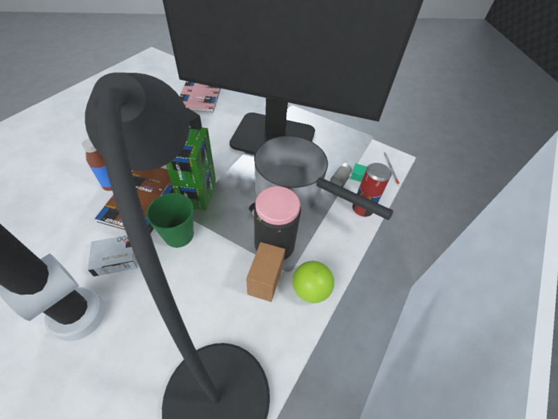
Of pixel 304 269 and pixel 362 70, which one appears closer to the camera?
pixel 304 269

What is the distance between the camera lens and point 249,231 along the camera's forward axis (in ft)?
2.319

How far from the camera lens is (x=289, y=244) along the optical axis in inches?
24.38

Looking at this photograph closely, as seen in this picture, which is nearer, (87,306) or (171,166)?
(87,306)

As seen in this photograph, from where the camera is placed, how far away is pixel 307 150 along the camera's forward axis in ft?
2.570

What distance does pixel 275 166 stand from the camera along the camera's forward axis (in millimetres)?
831

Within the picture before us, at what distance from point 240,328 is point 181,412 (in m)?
0.155

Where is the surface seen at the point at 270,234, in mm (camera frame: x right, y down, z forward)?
(-16, 45, 576)

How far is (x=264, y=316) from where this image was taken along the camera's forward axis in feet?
1.944

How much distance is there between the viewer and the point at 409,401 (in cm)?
68.8

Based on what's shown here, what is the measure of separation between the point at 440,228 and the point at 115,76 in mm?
1557

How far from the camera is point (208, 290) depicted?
0.617 metres

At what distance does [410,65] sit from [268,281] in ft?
8.205

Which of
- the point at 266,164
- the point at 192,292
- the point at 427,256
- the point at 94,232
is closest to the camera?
the point at 192,292

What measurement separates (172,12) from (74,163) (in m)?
0.443

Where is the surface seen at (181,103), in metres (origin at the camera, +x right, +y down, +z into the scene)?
(-0.107, -0.116, 0.346)

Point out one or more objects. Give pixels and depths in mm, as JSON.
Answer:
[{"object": "can", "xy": [372, 186], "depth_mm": 662}, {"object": "jar", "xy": [277, 218], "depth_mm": 547}, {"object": "battery", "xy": [341, 174], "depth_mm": 787}, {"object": "box", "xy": [111, 256], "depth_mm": 618}]

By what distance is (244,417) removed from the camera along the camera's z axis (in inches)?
18.89
